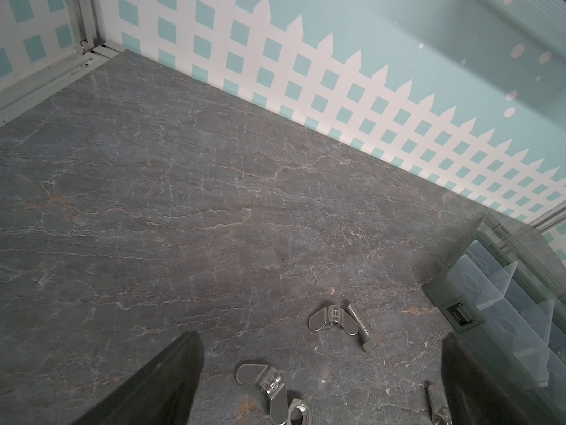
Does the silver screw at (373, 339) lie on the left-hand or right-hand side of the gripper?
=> For the silver screw at (373, 339), it's right.
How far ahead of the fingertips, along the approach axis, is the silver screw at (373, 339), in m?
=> 0.131 meters.
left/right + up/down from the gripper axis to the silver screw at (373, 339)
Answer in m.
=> The gripper should go 0.067 meters right and 0.171 meters down.
